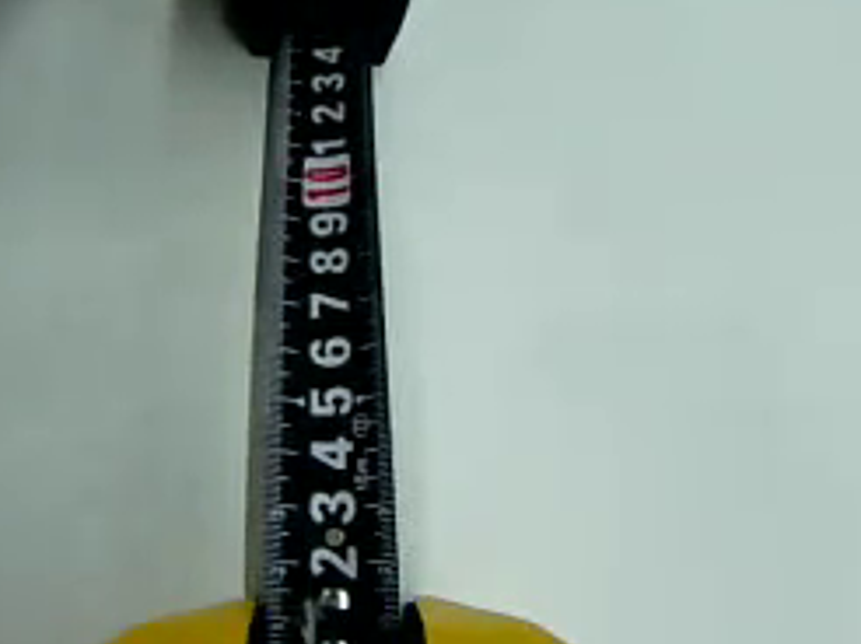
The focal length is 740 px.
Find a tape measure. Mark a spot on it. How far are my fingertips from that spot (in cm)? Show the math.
Where the fingertips would meet: at (364, 594), depth: about 12.5 cm
Tape measure: at (323, 379), depth: about 13.1 cm
Ahead = object depth - fingertip depth = 13.1 - 12.5 = 0.6 cm
Right of the fingertips: about -0.7 cm
Down from the fingertips: about -4.0 cm
Distance = sqrt(ahead^2 + right^2 + down^2) = sqrt(0.6^2 + (-0.7)^2 + (-4.0)^2) = 4.1 cm
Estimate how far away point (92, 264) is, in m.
0.158
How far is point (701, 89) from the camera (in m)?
0.204
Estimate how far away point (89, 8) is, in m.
0.196
